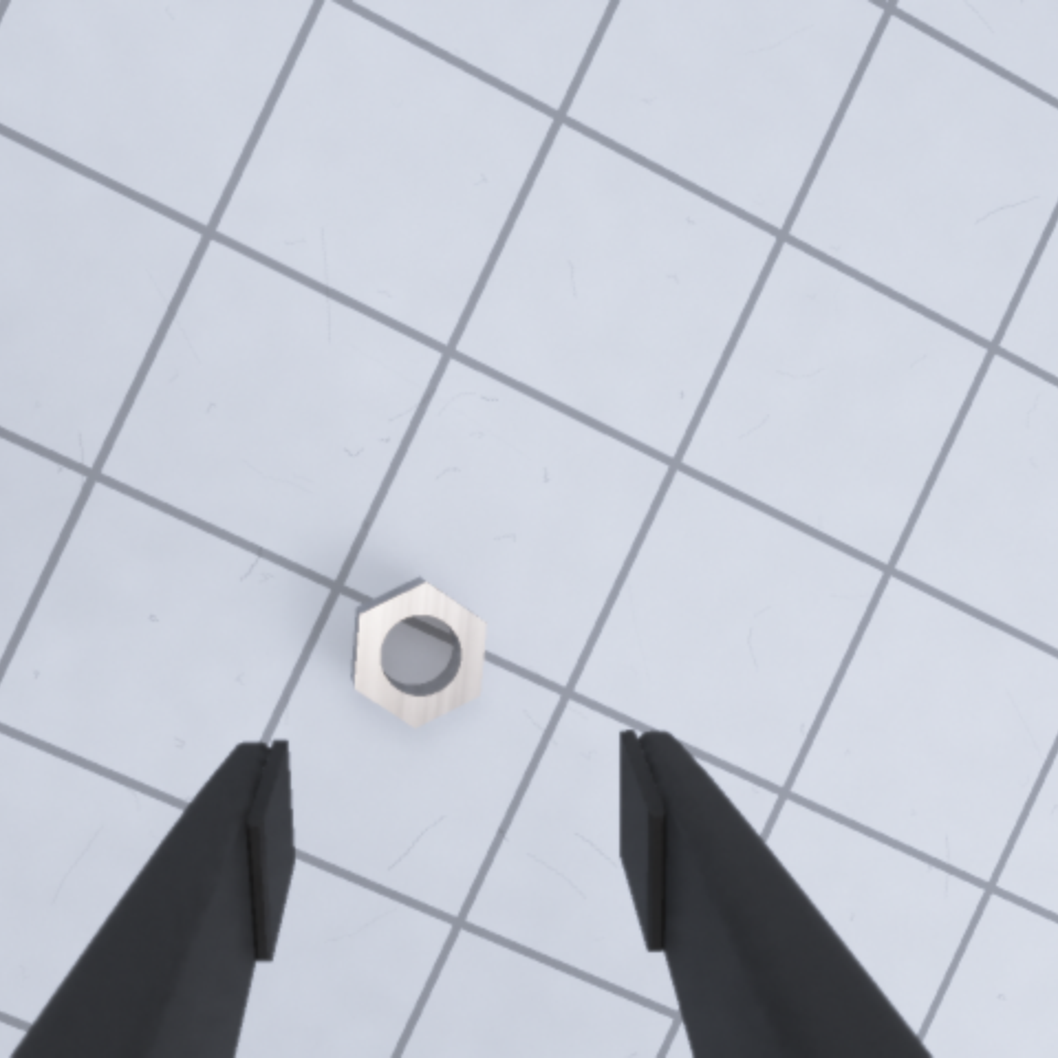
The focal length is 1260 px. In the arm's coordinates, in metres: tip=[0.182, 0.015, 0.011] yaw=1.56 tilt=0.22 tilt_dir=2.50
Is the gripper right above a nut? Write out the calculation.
Nut: at (435, 691)
Where the gripper would land: (413, 716)
Error right in the image: about 0.003 m
Error up in the image: about 0.006 m
Image right, in the arm's axes = (cos(yaw), sin(yaw)) = (cos(1.56), sin(1.56)) = (0.011, 1.000)
Image up, in the arm's axes = (-sin(yaw), cos(yaw)) = (-1.000, 0.011)
Move = error right * image right + error up * image up = 0.003 * (0.011, 1.000) + 0.006 * (-1.000, 0.011) = (-0.006, 0.003) m
Target = tip + move = (0.182, 0.015) + (-0.006, 0.003) = (0.176, 0.018) m
Length of the move = sqrt((-0.006)^2 + 0.003^2) = 0.007 m
Lined up (within 0.02 m)? 0.007 < 0.02, so yes
